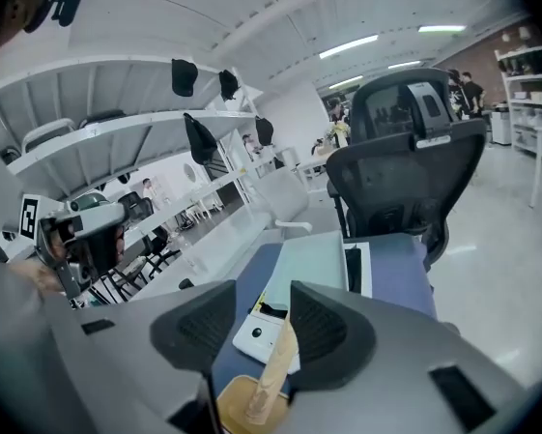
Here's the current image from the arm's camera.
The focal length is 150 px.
[request] Depth to the pan at <313, 256>, please. I need it in mm. Roughly is fine. Leave out the unit.
[reply] 334
[request] Please report the distance between the lens and the point at <397, 205>. I need it in mm. Roughly is fine. Leave out the unit.
[reply] 430
[request] At what distance from the camera does the point at <276, 109> appear, in mm? Roughly is fine. Leave out the unit.
[reply] 4153
